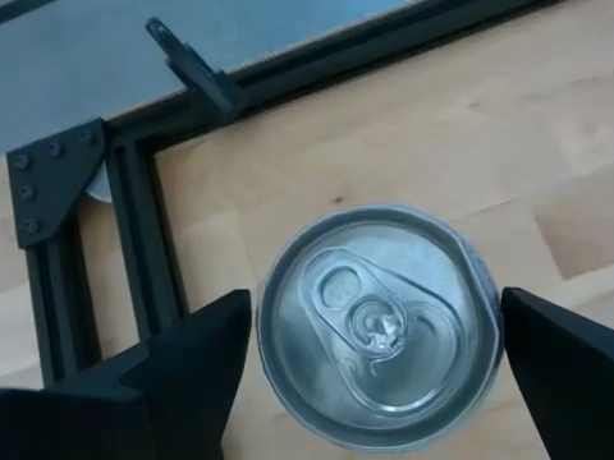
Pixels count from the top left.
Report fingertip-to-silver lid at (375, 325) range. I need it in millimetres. 11 mm
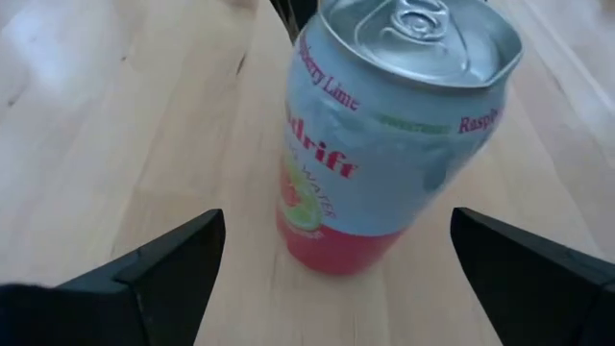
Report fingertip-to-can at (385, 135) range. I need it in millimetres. 39 mm
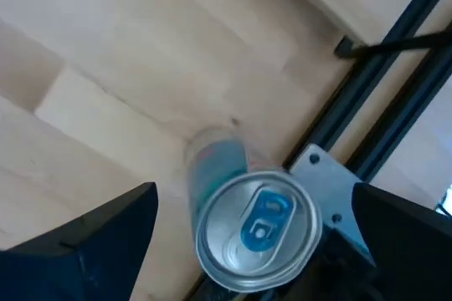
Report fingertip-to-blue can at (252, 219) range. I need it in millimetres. 26 mm
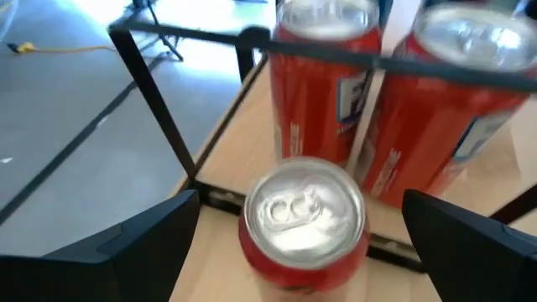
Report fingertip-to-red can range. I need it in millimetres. 16 mm
